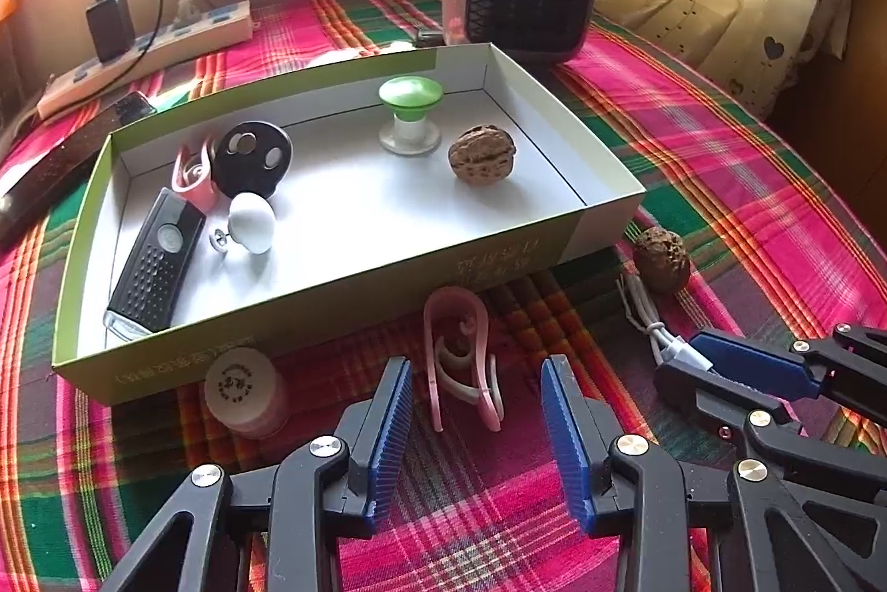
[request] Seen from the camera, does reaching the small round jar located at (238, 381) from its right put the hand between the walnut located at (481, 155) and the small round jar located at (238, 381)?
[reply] Yes.
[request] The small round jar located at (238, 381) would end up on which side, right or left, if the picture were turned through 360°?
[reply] Left.
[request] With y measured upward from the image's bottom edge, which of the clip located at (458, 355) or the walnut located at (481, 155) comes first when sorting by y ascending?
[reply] The clip.
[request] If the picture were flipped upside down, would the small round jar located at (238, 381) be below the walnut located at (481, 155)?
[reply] No.
